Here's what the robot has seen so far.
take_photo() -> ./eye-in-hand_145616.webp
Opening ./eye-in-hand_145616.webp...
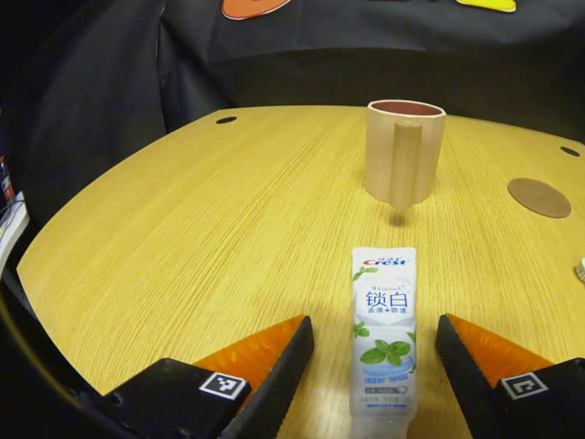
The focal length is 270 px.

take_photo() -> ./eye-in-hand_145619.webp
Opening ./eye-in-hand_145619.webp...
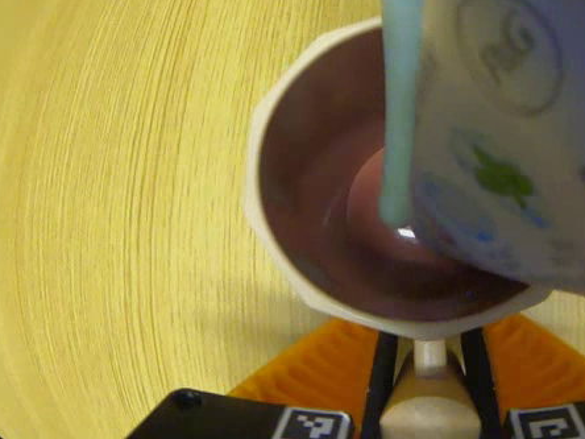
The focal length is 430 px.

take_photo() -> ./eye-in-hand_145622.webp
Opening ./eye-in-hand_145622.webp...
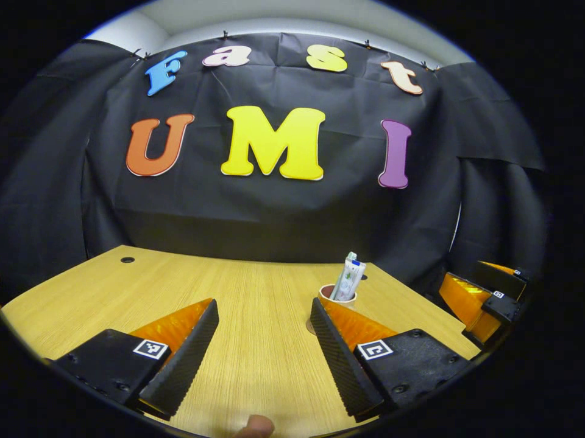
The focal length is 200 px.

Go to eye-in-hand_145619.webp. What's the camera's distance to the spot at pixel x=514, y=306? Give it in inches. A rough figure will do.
Estimated at 3 inches.
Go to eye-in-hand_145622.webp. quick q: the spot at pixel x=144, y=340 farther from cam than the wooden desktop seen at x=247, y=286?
no
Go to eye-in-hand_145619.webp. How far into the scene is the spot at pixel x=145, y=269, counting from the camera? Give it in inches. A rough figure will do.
I'd estimate 8 inches.
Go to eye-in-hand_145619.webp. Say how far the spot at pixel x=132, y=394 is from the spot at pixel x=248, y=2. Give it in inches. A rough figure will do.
10 inches or so.
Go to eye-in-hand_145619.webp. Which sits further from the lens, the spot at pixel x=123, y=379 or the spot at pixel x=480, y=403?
The spot at pixel x=123, y=379 is more distant.
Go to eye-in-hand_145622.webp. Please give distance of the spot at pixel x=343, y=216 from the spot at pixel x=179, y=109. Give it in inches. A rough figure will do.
They're about 32 inches apart.
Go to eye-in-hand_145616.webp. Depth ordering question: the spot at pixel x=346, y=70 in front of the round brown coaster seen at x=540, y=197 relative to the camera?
no
